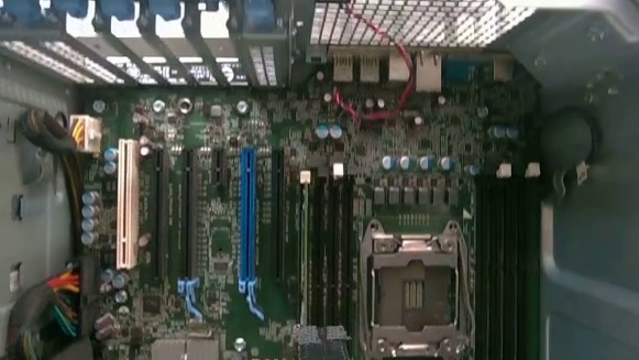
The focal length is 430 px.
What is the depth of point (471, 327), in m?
0.307
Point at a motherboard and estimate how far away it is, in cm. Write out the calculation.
Location: (292, 217)
Endpoints: (94, 254), (518, 215)
Apparent size = √((518 − 94)² + (254 − 215)²) = 426 px
True size ≈ 30.5 cm
Distance = focal length × true size ÷ apparent size = 430 × 30.5 ÷ 426 = 30.8 cm
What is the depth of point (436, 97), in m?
0.312
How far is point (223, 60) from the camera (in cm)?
24.6
